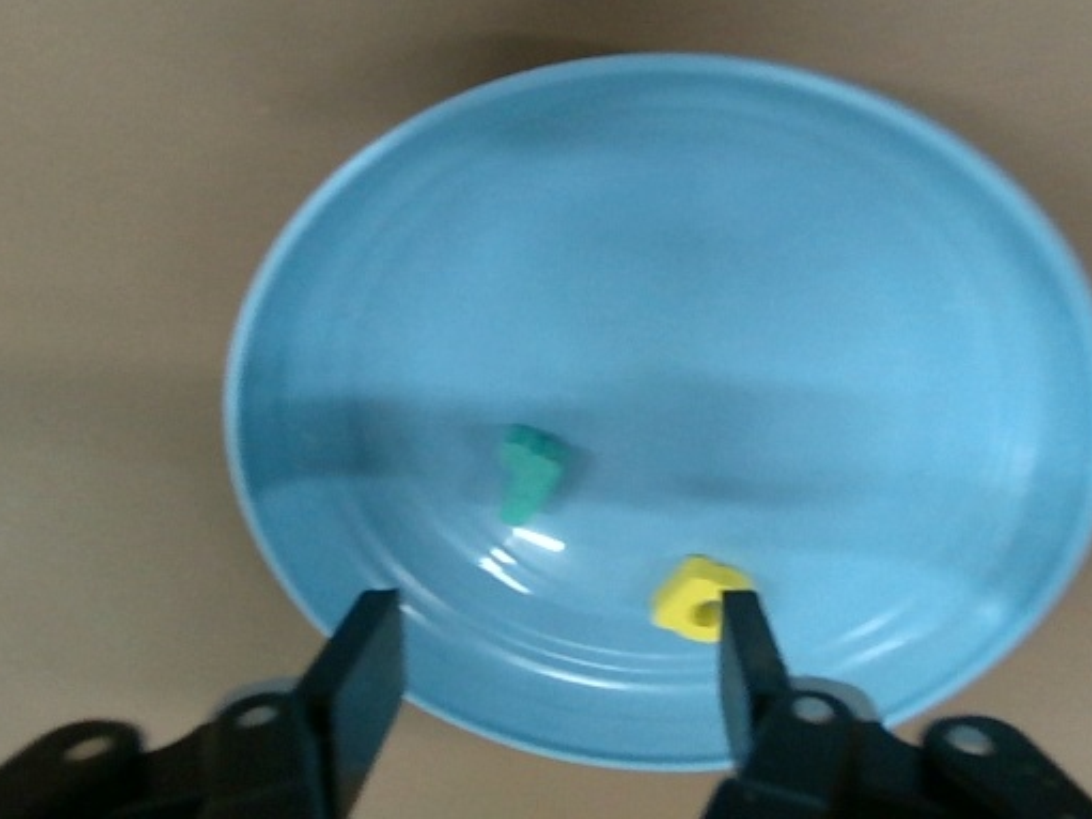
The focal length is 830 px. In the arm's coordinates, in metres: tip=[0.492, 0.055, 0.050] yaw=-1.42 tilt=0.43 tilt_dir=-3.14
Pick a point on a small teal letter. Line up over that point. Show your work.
Small teal letter: at (535, 469)
Spot straight below the gripper: (583, 455)
Error right in the image ≈ -0.012 m
Error up in the image ≈ 0.001 m
Image right, in the arm's axes = (cos(yaw), sin(yaw)) = (cos(-1.42), sin(-1.42)) = (0.150, -0.989)
Image up, in the arm's axes = (-sin(yaw), cos(yaw)) = (0.989, 0.150)
Move = error right × image right + error up × image up = -0.012 × (0.150, -0.989) + 0.001 × (0.989, 0.150) = (-0.001, 0.012) m
New position = tip + move = (0.492, 0.055) + (-0.001, 0.012) = (0.491, 0.067) m
Length of the move = √((-0.001)² + 0.012²) = 0.012 m
Already lined up (within 0.02 m)? 0.012 < 0.02, so yes
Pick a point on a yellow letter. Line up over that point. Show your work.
Yellow letter: at (702, 597)
Spot straight below the gripper: (583, 455)
Error right in the image ≈ 0.031 m
Error up in the image ≈ -0.043 m
Image right, in the arm's axes = (cos(yaw), sin(yaw)) = (cos(-1.42), sin(-1.42)) = (0.150, -0.989)
Image up, in the arm's axes = (-sin(yaw), cos(yaw)) = (0.989, 0.150)
Move = error right × image right + error up × image up = 0.031 × (0.150, -0.989) + (-0.043) × (0.989, 0.150) = (-0.038, -0.037) m
New position = tip + move = (0.492, 0.055) + (-0.038, -0.037) = (0.454, 0.018) m
Length of the move = √((-0.038)² + (-0.037)²) = 0.053 m
Already lined up (within 0.02 m)? 0.053 ≥ 0.02, so no
